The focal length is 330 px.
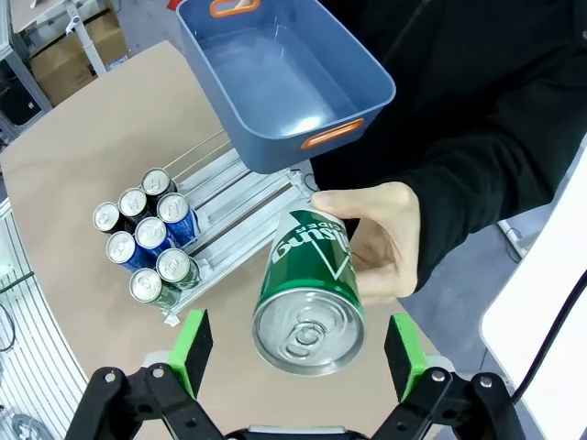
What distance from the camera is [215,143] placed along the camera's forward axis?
698 millimetres

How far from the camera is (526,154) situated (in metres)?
0.362

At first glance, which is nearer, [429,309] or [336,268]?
[336,268]

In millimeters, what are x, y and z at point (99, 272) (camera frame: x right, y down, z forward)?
(-392, 88, 591)

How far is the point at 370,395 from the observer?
565 millimetres

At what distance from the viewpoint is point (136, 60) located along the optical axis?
0.762 m

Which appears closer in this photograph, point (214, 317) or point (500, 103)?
point (500, 103)

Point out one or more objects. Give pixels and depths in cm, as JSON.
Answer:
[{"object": "tub", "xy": [276, 74], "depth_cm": 44.9}]

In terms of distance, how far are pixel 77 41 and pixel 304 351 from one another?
210.1 centimetres

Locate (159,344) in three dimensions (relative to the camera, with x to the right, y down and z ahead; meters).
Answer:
(-0.250, 0.216, 0.562)

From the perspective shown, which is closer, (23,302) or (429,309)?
(23,302)

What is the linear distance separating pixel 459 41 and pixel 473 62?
36 mm

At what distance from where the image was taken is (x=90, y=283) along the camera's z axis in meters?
0.581

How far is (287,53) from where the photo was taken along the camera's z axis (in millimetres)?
467

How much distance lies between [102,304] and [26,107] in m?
1.712

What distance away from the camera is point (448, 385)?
8.6 centimetres

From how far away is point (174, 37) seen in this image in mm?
1903

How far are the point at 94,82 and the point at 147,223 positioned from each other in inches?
22.02
